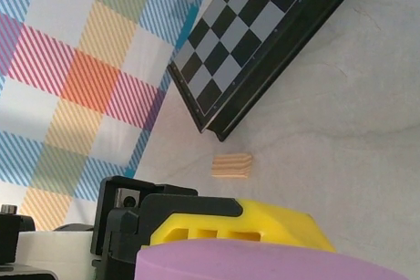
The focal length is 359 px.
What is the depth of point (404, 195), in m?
0.316
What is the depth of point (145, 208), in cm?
12.7
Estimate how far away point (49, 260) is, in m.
0.139
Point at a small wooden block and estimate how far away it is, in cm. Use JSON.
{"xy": [232, 164], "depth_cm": 47.6}
